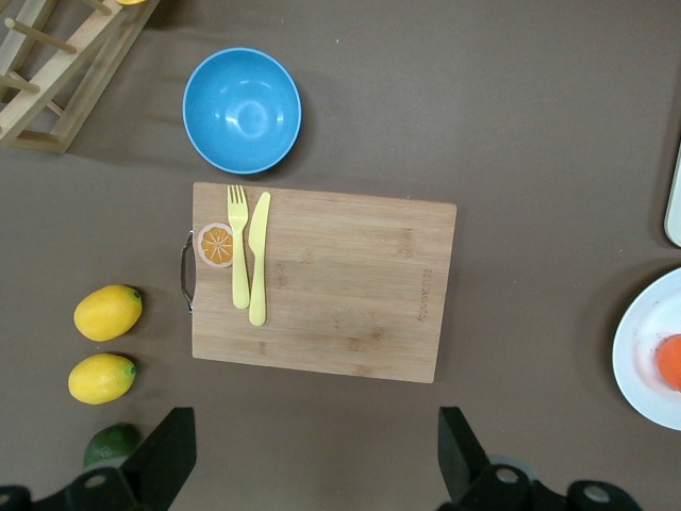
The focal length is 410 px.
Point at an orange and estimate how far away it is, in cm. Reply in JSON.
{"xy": [216, 247], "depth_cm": 52.5}
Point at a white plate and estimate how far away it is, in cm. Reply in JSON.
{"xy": [651, 318], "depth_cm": 51.9}
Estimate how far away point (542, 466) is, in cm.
57.1
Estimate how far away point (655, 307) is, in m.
0.51
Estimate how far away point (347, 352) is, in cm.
54.2
